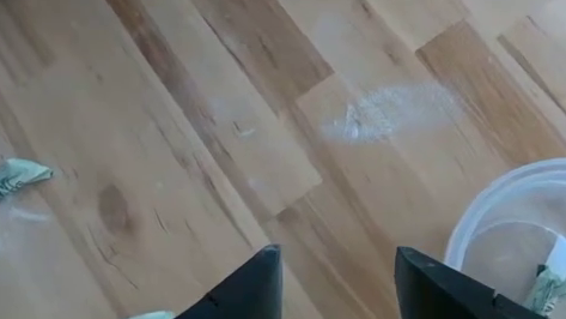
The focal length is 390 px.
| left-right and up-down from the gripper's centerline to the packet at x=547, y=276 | Right by 11.6 centimetres and down by 5.4 centimetres. |
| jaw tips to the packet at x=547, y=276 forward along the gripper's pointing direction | 7.7 centimetres. |
